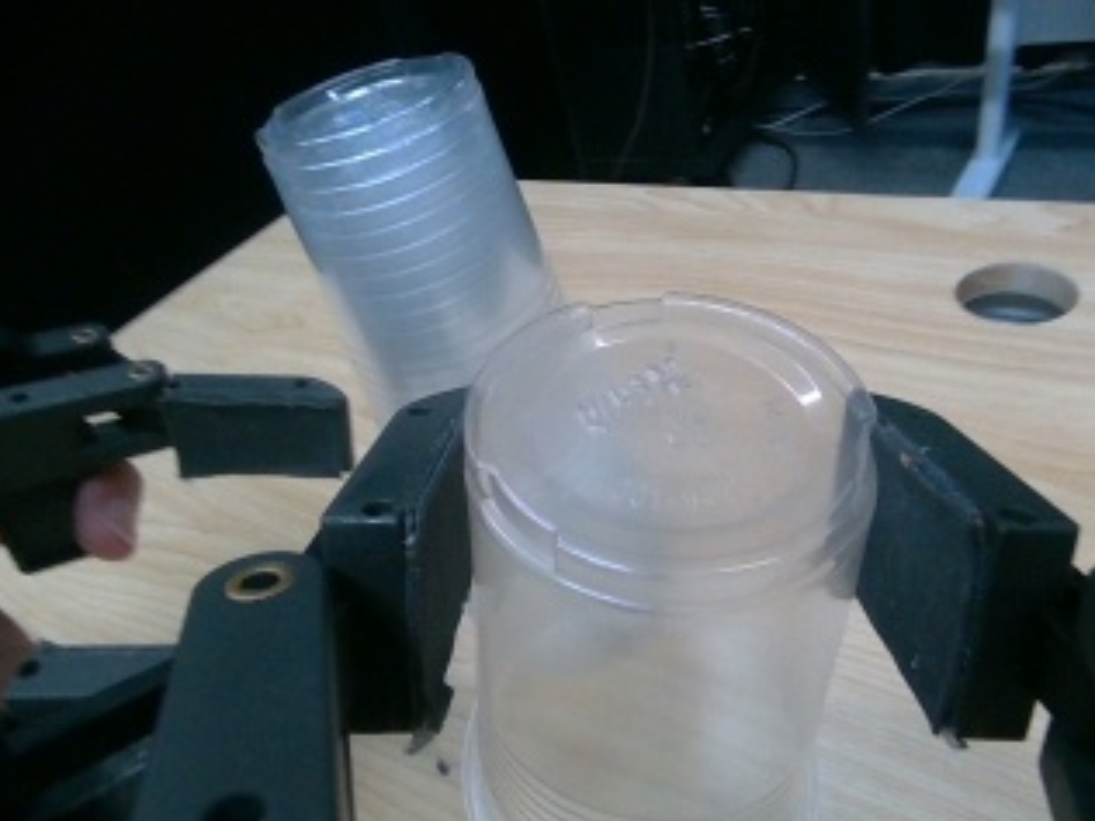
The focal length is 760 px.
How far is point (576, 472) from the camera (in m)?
0.086
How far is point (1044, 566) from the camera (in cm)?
6.9
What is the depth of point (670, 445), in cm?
8.9
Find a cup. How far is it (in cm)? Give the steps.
Pixel: (670, 420)
Edge pixels: (476, 562), (857, 562)
Size in pixels = 857 − 476 = 381 px
Real size ≈ 4.4 cm
Depth = focal length × real size / size in pixels = 760 × 4.4 / 381 = 8.8 cm
